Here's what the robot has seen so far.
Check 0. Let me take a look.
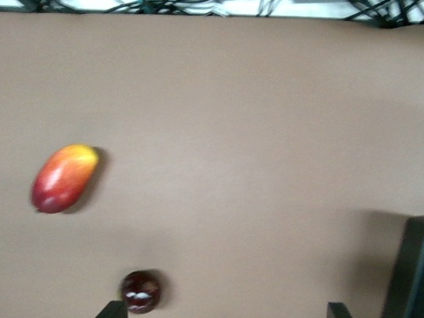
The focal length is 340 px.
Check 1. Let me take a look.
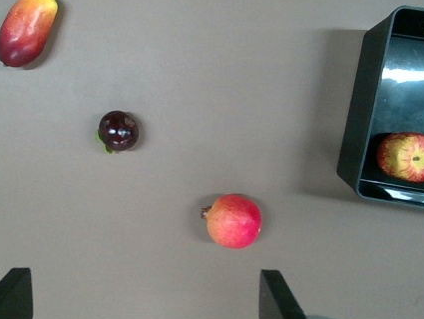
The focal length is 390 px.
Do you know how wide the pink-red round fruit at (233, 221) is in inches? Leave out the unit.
3.2
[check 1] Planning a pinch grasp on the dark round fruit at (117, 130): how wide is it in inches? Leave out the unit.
2.3
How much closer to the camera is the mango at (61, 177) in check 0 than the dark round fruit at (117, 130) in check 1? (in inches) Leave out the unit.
3.1
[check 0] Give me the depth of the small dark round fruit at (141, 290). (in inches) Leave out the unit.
18.3
